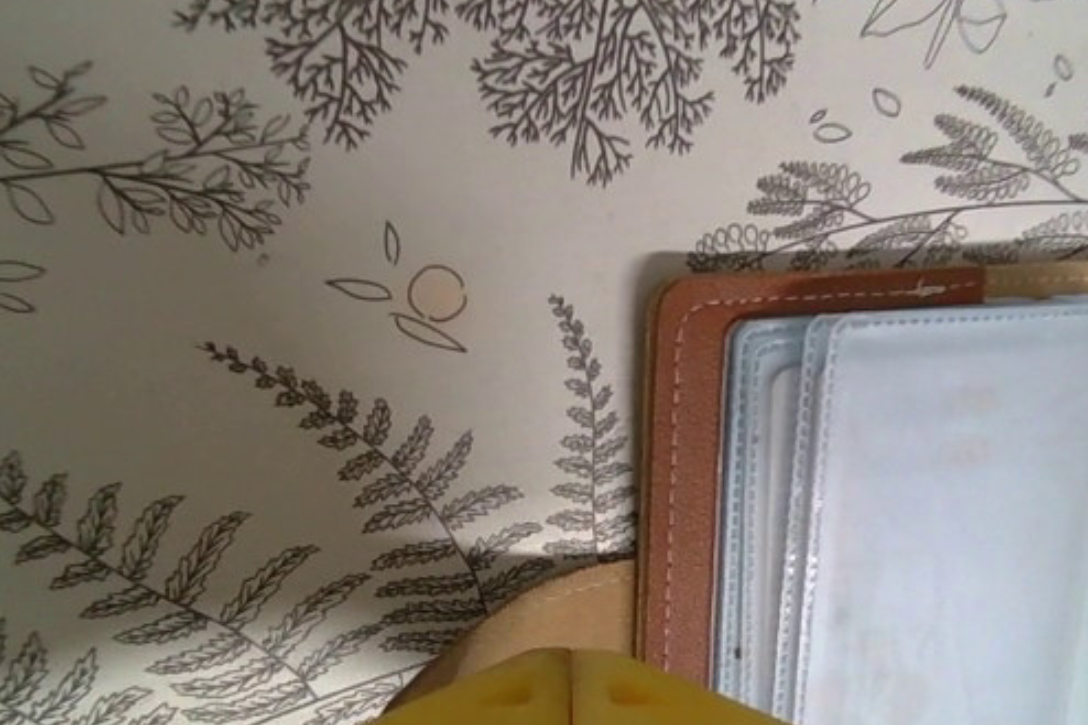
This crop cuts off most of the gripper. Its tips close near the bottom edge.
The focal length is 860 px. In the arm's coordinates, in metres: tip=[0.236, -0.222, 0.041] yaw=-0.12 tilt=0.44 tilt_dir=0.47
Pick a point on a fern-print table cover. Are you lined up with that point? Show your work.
Fern-print table cover: at (278, 175)
Going straight down, the gripper lands at: (492, 581)
Gap right in the picture ≈ -0.024 m
Gap up in the picture ≈ 0.056 m
Picture right, in the arm's axes = (cos(yaw), sin(yaw)) = (cos(-0.12), sin(-0.12)) = (0.993, -0.120)
Picture up, in the arm's axes = (-sin(yaw), cos(yaw)) = (0.120, 0.993)
Move = gap right × picture right + gap up × picture up = -0.024 × (0.993, -0.120) + 0.056 × (0.120, 0.993) = (-0.017, 0.058) m
Goal = tip + move = (0.236, -0.222) + (-0.017, 0.058) = (0.219, -0.164) m
Distance to move = √((-0.017)² + 0.058²) = 0.060 m
Lined up (within 0.02 m)? 0.060 ≥ 0.02, so no
